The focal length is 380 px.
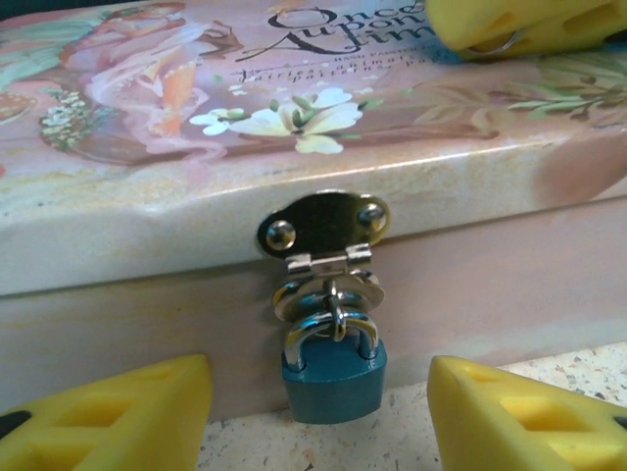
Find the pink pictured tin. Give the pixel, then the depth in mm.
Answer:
(196, 118), 81 mm

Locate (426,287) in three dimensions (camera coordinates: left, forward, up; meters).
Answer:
(-0.027, 0.091, -0.012)

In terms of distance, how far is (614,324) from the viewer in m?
0.12

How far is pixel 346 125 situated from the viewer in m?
0.07

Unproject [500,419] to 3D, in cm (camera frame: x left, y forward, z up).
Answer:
(-3.1, 6.2, -3.0)

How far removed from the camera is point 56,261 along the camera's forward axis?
6.7 centimetres

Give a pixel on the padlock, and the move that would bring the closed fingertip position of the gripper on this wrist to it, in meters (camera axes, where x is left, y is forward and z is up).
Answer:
(335, 371), offset (-0.004, -0.008, 0.004)

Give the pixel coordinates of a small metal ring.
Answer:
(495, 44)

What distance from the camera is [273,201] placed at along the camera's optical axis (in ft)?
0.21

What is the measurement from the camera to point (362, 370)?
8.6cm

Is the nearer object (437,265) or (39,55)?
(437,265)

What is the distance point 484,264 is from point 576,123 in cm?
3.4

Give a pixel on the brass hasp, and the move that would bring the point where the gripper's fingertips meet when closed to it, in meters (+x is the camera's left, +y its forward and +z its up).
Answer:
(325, 228), offset (-0.001, -0.024, 0.035)

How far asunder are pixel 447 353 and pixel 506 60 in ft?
0.26

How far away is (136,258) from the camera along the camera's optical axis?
6.8cm

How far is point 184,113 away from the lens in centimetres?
8.3

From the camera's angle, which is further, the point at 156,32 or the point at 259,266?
the point at 156,32

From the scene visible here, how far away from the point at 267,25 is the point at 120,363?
110 mm

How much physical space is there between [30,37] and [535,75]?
0.16 m

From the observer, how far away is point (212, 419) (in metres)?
0.11

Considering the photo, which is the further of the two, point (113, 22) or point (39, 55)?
point (113, 22)
